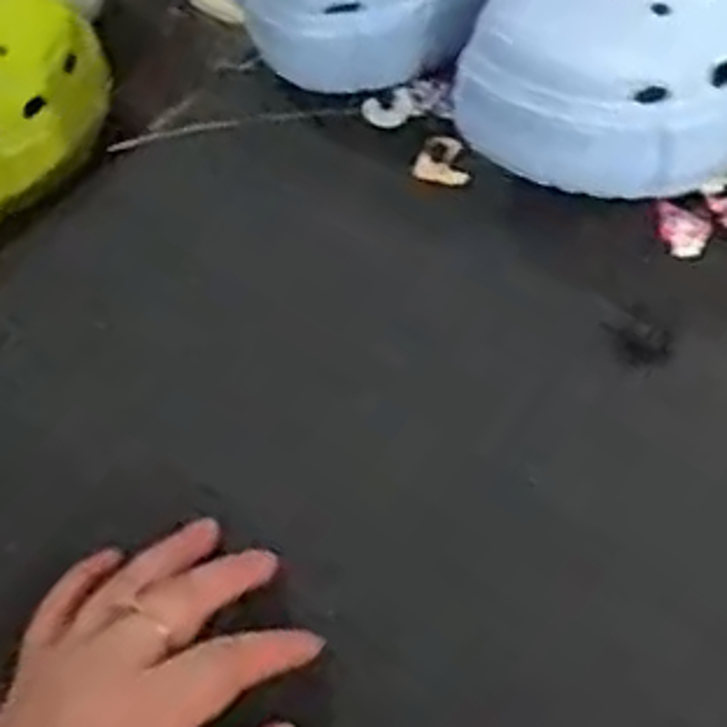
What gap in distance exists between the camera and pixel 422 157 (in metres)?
0.616

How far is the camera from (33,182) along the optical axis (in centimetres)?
74.0

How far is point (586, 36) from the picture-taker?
1.787 ft

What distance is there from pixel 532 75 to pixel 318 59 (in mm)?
125

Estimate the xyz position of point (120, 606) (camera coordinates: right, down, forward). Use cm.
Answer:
(-8.2, 8.1, 44.4)

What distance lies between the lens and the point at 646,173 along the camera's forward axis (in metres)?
0.552

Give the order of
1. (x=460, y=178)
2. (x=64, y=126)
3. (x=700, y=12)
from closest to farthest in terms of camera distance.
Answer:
(x=700, y=12), (x=460, y=178), (x=64, y=126)

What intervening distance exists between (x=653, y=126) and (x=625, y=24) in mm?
48

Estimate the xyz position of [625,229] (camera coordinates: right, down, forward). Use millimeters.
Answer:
(118, -61, 588)

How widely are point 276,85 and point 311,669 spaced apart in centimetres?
30.7

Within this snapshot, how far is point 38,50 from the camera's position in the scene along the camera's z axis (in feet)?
2.388

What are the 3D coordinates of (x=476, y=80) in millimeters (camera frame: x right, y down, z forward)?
(49, -121, 553)

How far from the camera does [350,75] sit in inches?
25.12

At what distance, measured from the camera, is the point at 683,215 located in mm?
589

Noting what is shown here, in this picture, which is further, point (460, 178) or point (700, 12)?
point (460, 178)

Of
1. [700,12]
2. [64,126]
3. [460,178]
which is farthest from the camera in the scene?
[64,126]

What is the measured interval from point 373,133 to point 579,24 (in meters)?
0.130

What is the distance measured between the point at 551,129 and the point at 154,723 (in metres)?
0.285

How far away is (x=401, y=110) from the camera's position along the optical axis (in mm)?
642

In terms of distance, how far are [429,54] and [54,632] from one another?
0.344 m

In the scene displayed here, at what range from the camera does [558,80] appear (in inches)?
21.45
